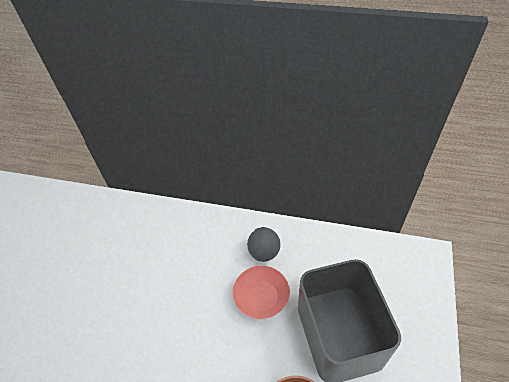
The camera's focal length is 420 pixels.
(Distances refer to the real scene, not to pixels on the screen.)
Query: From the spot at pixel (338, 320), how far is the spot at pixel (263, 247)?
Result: 159mm
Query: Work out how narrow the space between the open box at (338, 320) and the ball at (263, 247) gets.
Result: 76mm
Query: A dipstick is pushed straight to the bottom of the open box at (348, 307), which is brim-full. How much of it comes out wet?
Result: 93mm
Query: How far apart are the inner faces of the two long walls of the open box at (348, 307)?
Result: 95mm
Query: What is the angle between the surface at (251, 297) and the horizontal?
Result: 2 deg
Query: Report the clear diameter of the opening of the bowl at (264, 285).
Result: 88mm
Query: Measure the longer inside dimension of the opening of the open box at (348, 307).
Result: 125mm
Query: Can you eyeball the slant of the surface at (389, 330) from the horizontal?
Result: 90 deg
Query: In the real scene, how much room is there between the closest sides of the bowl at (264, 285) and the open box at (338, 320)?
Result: 14mm
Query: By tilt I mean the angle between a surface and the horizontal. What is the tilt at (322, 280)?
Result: 90 deg
